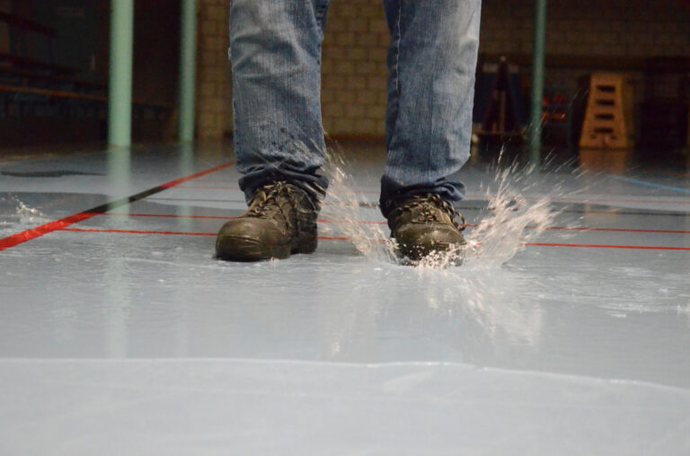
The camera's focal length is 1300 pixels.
the brown leather work boot at (x=270, y=226)_width:
0.11m
depth to the brown leather work boot at (x=270, y=226):
2.04m
